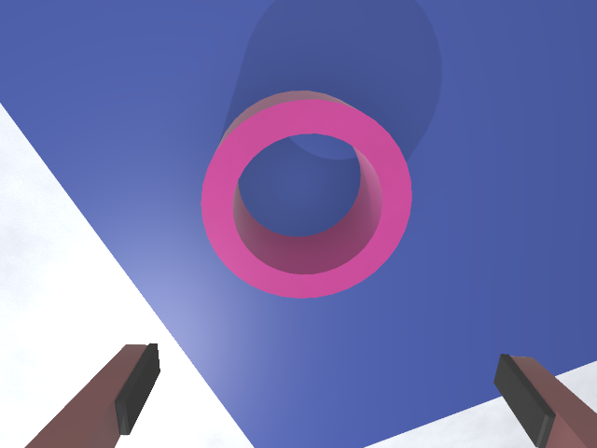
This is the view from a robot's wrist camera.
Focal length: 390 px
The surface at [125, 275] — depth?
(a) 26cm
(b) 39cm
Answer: a
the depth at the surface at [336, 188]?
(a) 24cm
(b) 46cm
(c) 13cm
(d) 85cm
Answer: a
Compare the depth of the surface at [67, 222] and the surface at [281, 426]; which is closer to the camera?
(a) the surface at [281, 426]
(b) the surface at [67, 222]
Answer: b
